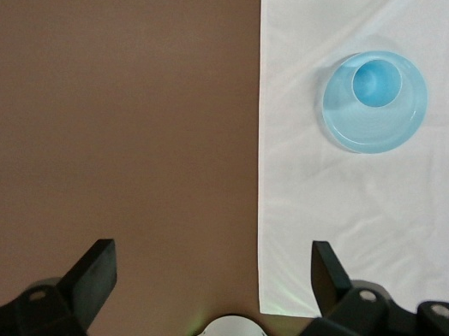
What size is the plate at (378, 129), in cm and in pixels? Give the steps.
True size ≈ 18.4 cm
Opposite edges: (322, 102), (427, 102)
Size in pixels = 427 - 322 = 105 px
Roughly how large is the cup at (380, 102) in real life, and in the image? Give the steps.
True size ≈ 18.4 cm
Opposite edges: (322, 102), (427, 102)
Size in pixels = 427 - 322 = 105 px
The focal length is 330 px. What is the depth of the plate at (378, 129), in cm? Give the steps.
Depth = focal length * true size / size in pixels = 330 * 18.4 / 105 = 57.8 cm
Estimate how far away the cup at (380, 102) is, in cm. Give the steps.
Depth = focal length * true size / size in pixels = 330 * 18.4 / 105 = 57.8 cm
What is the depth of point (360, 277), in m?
0.67
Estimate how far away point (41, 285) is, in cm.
11.0
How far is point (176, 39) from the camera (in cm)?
59.9
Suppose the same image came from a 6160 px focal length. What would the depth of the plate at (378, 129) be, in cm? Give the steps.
Depth = focal length * true size / size in pixels = 6160 * 18.4 / 105 = 1079.5 cm
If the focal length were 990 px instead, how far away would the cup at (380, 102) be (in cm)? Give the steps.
Depth = focal length * true size / size in pixels = 990 * 18.4 / 105 = 173.5 cm
